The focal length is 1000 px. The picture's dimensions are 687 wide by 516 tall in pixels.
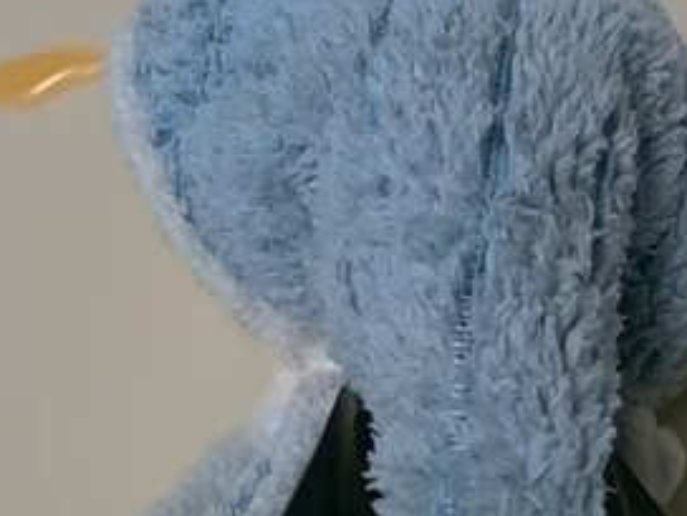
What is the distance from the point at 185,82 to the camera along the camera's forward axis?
0.138m

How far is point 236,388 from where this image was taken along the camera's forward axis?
0.162m

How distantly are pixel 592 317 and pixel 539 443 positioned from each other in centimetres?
1.6

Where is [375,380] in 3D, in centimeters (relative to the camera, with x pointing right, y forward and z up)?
(0.4, 11.1, -1.4)

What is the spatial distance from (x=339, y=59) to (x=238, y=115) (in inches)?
0.63

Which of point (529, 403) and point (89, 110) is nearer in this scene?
point (529, 403)

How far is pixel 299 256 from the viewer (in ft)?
0.421

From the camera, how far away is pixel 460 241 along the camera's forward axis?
0.360 ft

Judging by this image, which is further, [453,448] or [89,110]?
[89,110]

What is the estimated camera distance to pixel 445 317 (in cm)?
10.7

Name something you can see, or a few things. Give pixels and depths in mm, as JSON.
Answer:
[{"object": "rag", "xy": [486, 289], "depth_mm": 106}]

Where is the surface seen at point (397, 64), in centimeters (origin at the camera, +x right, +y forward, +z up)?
(0.7, 12.3, 2.3)

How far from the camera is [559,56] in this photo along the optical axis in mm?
117

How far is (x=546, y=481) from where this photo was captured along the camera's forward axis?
0.095m

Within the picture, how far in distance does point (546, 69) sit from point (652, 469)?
0.054m

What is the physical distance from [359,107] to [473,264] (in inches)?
1.10

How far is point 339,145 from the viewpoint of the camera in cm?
12.4
